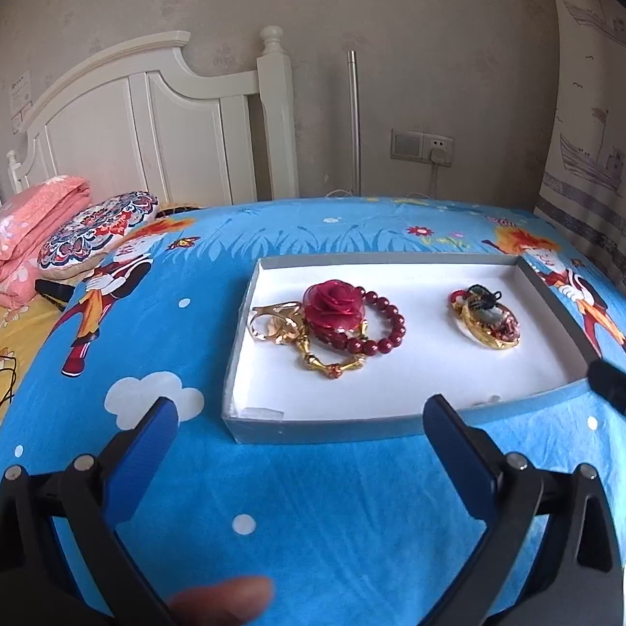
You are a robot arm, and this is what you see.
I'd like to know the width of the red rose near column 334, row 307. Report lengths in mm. 49 mm
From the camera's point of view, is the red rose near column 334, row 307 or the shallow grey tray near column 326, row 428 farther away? the red rose
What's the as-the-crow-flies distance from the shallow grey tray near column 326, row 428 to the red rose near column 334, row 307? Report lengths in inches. 3.7 in
